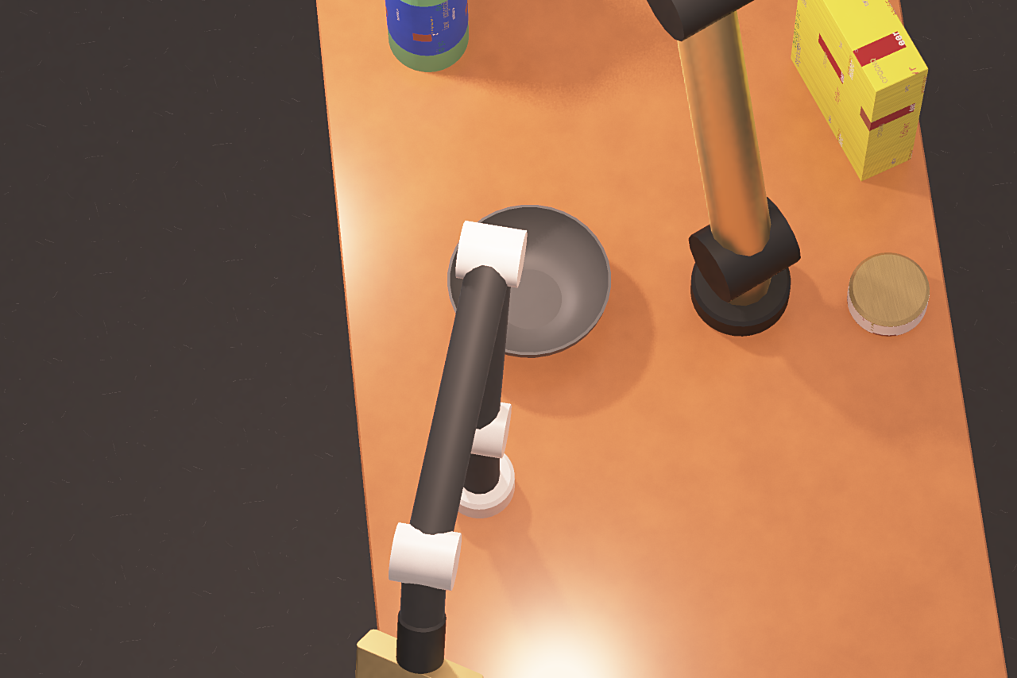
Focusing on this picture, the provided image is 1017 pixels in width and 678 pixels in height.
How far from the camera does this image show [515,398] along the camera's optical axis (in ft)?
14.12

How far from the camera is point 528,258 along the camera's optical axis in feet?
14.30

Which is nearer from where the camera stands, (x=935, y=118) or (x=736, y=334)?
(x=736, y=334)

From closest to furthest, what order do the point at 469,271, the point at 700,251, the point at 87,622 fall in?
the point at 469,271
the point at 700,251
the point at 87,622

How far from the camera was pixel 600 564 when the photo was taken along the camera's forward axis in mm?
4231

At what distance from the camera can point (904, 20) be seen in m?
5.52

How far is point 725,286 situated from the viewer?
4.21 m

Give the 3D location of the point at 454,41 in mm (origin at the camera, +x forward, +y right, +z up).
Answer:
(4406, -58, 319)

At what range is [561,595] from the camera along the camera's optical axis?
13.843ft

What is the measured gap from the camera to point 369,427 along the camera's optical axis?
4292mm

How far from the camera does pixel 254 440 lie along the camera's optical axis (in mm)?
5296

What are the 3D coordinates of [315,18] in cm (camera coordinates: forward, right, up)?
(552.9, -26.0, 43.1)

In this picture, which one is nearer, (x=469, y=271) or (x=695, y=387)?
(x=469, y=271)

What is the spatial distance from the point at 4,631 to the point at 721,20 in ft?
5.53

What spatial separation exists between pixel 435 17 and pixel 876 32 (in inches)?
18.48

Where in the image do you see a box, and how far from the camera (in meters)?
(861,78), 4.221 meters

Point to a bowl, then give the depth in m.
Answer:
(549,281), 4.349 m

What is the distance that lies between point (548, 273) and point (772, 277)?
238 millimetres

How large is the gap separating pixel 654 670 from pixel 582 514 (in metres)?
0.18
